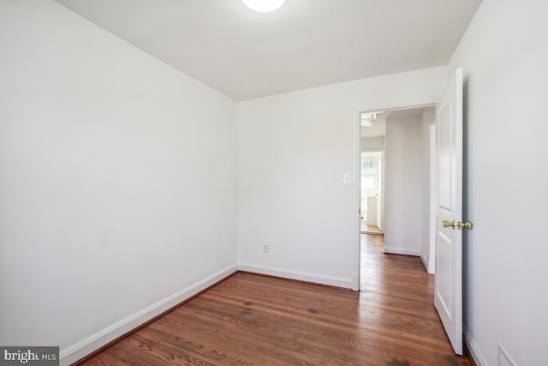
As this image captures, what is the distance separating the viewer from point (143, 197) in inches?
87.3

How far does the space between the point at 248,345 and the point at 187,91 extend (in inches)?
97.5

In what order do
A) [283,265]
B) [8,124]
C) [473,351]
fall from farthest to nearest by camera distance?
[283,265], [473,351], [8,124]

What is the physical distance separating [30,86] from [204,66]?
1399 millimetres

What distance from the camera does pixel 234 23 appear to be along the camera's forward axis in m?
1.85

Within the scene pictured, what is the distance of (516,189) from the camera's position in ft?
4.00

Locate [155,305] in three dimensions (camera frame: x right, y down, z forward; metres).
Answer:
(-1.10, 1.14, 2.32)

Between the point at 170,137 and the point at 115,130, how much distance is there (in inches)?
22.0

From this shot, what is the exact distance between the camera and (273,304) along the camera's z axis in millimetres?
2568

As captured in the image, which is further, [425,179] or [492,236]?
[425,179]

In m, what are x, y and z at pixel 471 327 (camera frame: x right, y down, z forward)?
(1.41, 1.03, 1.79)

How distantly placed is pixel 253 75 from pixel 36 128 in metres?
1.90

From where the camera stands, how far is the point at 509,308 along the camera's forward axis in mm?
1269

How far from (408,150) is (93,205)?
451 centimetres

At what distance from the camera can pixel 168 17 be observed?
5.84 feet

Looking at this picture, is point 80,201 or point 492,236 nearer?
point 492,236

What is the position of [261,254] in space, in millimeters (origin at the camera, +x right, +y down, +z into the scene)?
(-170, 975, 3439)

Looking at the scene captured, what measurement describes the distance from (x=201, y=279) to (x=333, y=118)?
2.44 meters

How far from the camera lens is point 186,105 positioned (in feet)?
8.83

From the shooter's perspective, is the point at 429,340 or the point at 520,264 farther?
the point at 429,340

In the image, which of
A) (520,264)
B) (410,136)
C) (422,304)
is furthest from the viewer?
(410,136)

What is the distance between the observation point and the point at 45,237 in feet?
5.18

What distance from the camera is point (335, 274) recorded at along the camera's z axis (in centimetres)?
301
